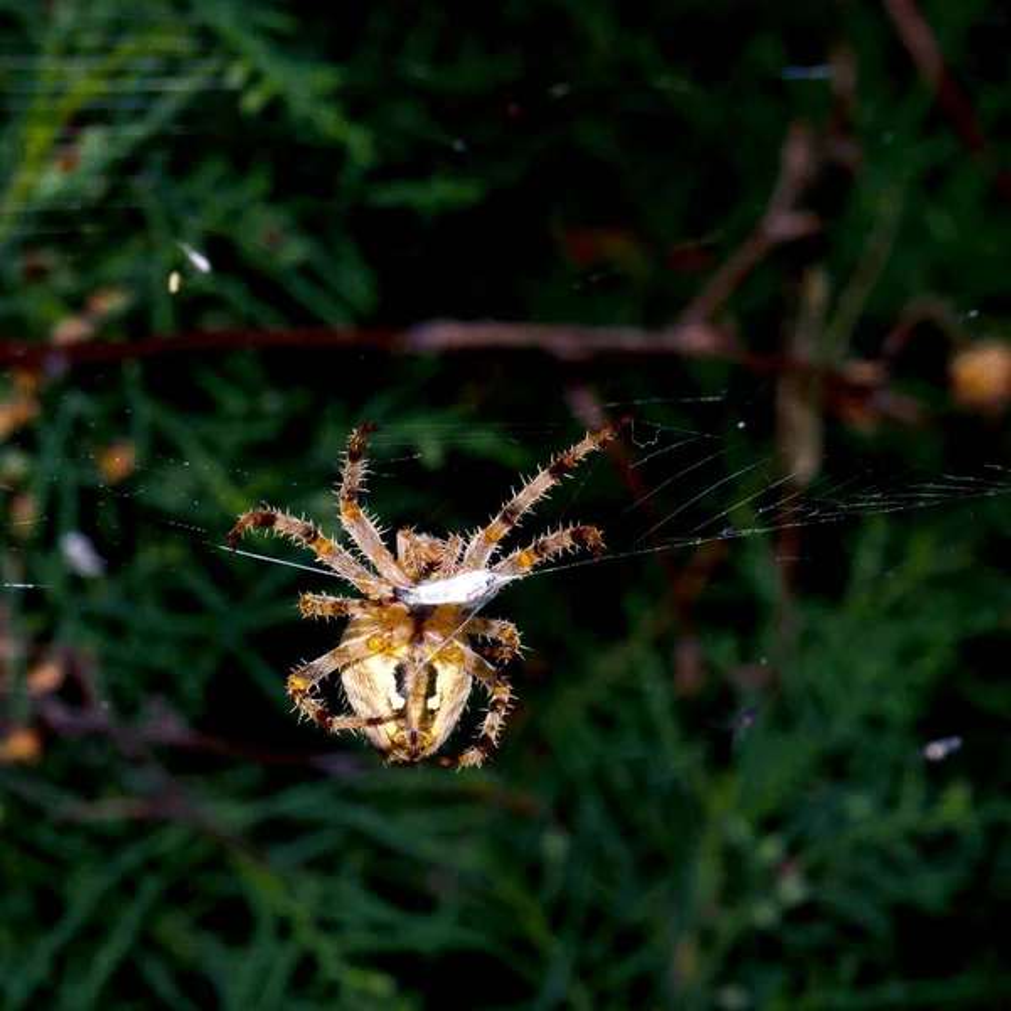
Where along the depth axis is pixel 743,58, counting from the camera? Maybe 0.143 metres.
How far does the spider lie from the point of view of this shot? Approximately 0.108 metres.
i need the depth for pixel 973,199 Somewhere near 0.143 metres.
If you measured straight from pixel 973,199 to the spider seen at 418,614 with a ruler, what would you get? It comes to 0.073 metres.
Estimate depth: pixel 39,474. That's 0.133 metres.
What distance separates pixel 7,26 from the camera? It's 0.135 metres away.
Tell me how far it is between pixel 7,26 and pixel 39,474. roughly 0.041 metres
